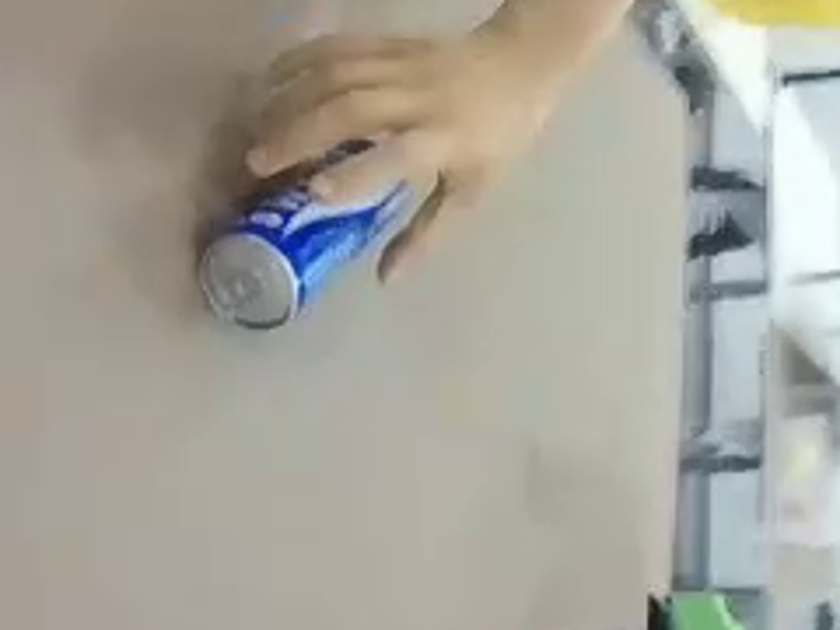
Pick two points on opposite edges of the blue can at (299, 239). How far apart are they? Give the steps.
Actual span ≈ 4.7 cm
Endpoints: (264, 202), (334, 276)
Span in the image = sqrt((334 - 264)^2 + (276 - 202)^2) = 102 px
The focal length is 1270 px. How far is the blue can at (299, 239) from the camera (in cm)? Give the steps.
Distance from the camera = focal length * actual span / span in the image = 1270 * 4.7 / 102 = 58.5 cm
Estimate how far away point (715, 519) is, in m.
3.227
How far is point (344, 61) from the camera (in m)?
0.591
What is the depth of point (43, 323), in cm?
50.0
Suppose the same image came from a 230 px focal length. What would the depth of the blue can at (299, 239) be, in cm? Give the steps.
Distance from the camera = focal length * actual span / span in the image = 230 * 4.7 / 102 = 10.6 cm
